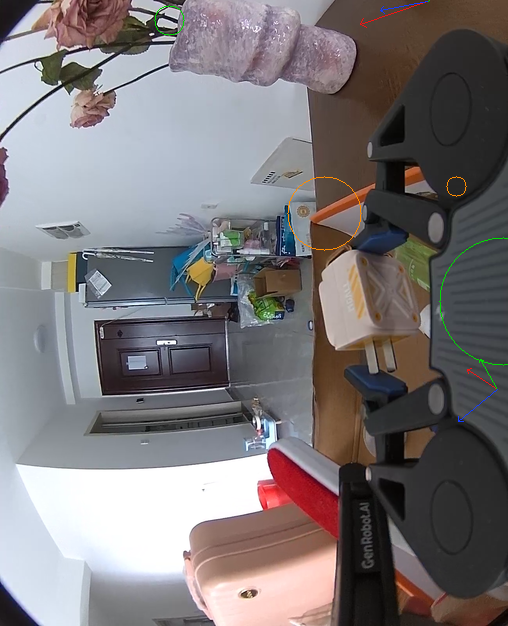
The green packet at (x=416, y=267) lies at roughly 0.2 m from the camera.
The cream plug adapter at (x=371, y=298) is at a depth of 0.1 m.
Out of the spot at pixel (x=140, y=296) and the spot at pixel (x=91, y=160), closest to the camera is the spot at pixel (x=91, y=160).
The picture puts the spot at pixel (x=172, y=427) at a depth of 3.2 m.
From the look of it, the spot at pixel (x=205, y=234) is 2.0 m from the camera.
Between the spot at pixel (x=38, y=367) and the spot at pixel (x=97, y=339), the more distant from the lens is the spot at pixel (x=97, y=339).
